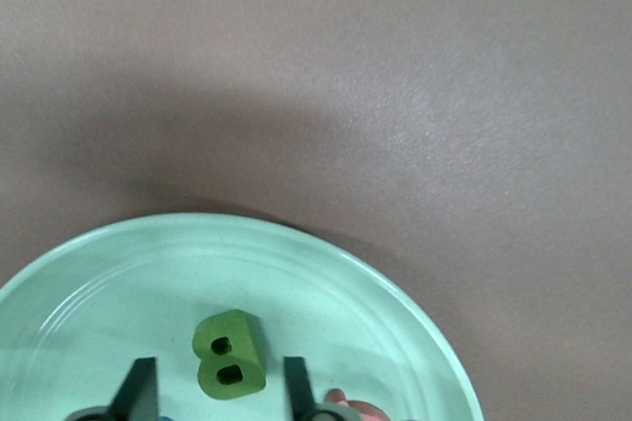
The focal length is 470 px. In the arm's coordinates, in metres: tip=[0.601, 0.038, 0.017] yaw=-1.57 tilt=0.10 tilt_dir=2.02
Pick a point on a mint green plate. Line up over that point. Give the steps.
Mint green plate: at (121, 294)
Where the gripper would land: (221, 372)
Offset right in the picture ≈ -0.039 m
Offset up in the picture ≈ 0.027 m
Picture right, in the arm's axes = (cos(yaw), sin(yaw)) = (cos(-1.57), sin(-1.57)) = (0.001, -1.000)
Picture up, in the arm's axes = (-sin(yaw), cos(yaw)) = (1.000, 0.001)
Move = offset right × picture right + offset up × picture up = -0.039 × (0.001, -1.000) + 0.027 × (1.000, 0.001) = (0.027, 0.039) m
Target = tip + move = (0.601, 0.038) + (0.027, 0.039) = (0.628, 0.077) m
Distance to move = √(0.027² + 0.039²) = 0.047 m
Lined up before the move (within 0.02 m)? 0.047 ≥ 0.02, so no
